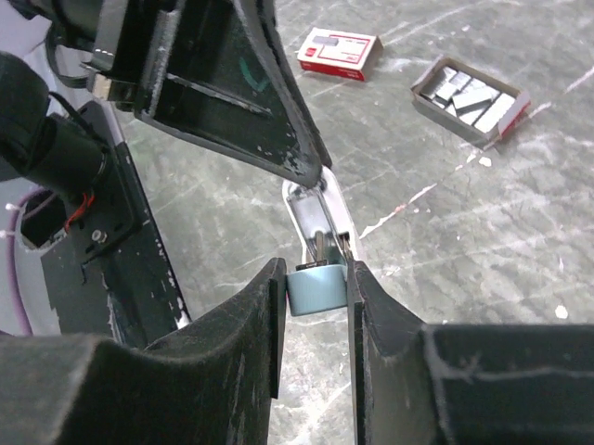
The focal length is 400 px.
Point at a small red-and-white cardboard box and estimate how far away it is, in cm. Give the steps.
Pixel: (338, 53)
Edges: (335, 75), (343, 33)
Size in pixels = √((343 - 335)² + (75 - 33)²) = 43 px
True size ≈ 3.9 cm
Distance = focal length · true size / size in pixels = 400 · 3.9 / 43 = 36.3 cm
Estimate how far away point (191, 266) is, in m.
0.342
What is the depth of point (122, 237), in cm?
37.1
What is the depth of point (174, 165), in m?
0.394
